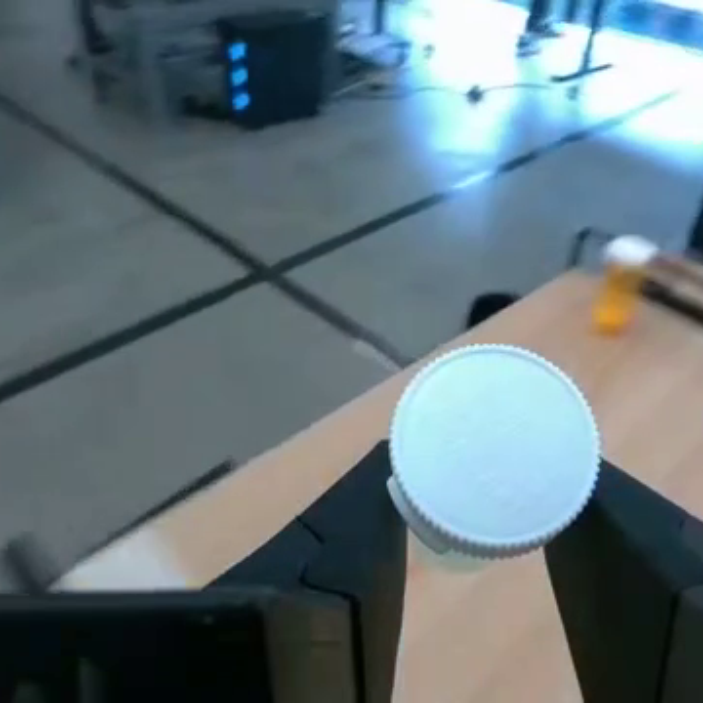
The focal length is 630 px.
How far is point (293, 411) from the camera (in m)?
1.711
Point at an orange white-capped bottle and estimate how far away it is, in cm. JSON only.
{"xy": [627, 252], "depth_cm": 38.7}
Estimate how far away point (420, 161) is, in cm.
306.3
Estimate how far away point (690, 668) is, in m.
0.056
